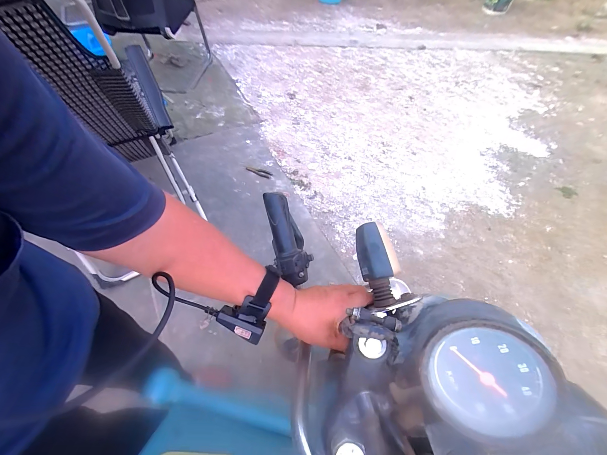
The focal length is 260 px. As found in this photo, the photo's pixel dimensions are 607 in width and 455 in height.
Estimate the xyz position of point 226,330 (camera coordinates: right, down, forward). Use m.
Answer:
(-0.320, 0.427, 1.061)

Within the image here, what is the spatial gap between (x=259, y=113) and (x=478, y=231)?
62.12 inches

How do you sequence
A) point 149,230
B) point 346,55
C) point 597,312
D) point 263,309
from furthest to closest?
point 346,55 → point 597,312 → point 263,309 → point 149,230

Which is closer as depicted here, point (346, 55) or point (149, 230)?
point (149, 230)

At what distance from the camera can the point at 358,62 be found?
2.07 meters

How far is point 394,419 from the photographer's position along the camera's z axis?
284 millimetres

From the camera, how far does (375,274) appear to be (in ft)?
1.18

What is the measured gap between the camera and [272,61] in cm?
230.6

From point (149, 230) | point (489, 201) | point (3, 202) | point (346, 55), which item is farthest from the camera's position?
point (346, 55)

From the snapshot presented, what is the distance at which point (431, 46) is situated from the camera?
2.04m

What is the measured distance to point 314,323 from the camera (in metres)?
0.35

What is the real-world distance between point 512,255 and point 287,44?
240.5cm

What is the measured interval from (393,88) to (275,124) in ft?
2.96

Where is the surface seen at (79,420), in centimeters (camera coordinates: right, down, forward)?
(-45.0, 38.7, 51.5)

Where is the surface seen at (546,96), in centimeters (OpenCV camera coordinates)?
(170.0, -92.0, 179.3)

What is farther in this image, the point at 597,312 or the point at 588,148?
the point at 588,148

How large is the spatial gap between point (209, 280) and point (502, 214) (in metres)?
1.55

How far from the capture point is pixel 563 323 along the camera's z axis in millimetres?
1088

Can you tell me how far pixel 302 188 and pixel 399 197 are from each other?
1.785 feet

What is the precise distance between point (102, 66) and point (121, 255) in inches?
21.87

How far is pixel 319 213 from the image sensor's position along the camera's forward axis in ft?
4.52

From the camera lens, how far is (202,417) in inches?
16.50

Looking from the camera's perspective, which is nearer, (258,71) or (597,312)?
(597,312)
